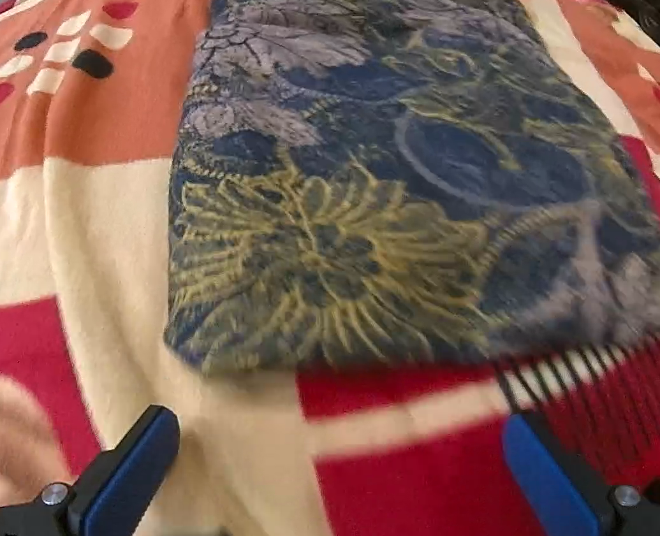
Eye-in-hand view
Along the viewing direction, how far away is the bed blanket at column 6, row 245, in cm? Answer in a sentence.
The bed blanket at column 6, row 245 is at a depth of 13.3cm.
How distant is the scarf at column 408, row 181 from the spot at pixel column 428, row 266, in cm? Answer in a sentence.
Going straight from the spot at pixel column 428, row 266 to the scarf at column 408, row 181 covers 3.6cm.
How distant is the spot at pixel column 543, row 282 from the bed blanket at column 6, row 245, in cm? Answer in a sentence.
From the bed blanket at column 6, row 245 to the spot at pixel column 543, row 282 it is 23.0cm.
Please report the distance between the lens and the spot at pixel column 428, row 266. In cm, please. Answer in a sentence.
The camera's distance to the spot at pixel column 428, row 266 comes out to 13.5cm.
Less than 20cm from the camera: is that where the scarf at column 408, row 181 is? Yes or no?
Yes.
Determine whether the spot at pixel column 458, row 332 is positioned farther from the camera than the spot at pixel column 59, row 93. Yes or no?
No.
